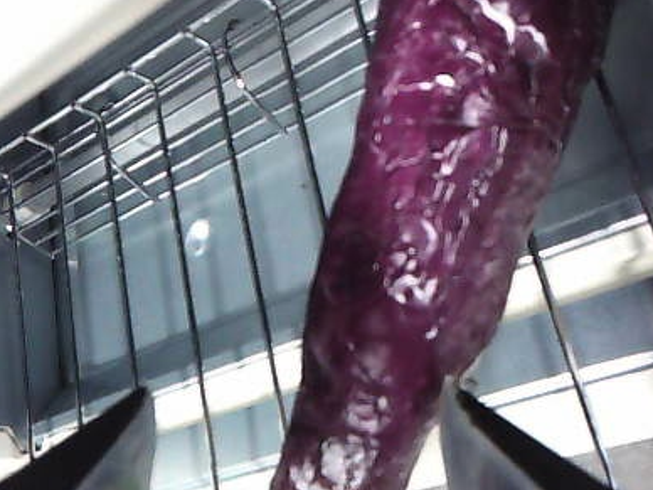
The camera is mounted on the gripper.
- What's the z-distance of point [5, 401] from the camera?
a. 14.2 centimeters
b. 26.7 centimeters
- b
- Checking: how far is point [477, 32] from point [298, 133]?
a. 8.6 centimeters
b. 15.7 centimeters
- b
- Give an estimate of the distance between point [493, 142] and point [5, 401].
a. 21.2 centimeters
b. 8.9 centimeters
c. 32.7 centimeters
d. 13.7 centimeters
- a
